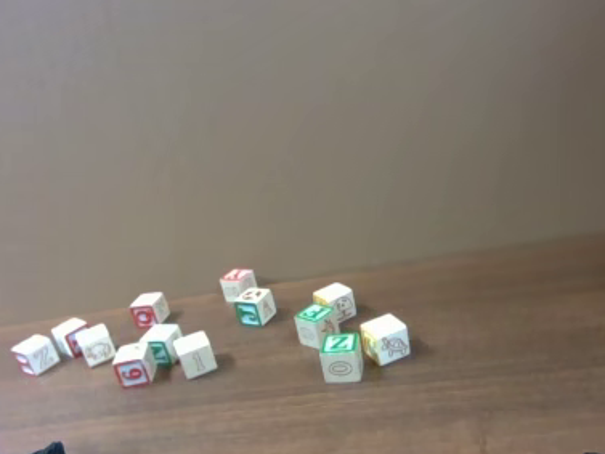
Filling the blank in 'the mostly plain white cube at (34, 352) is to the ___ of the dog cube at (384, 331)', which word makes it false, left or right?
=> right
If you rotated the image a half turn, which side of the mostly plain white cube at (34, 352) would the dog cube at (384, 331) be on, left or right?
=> left
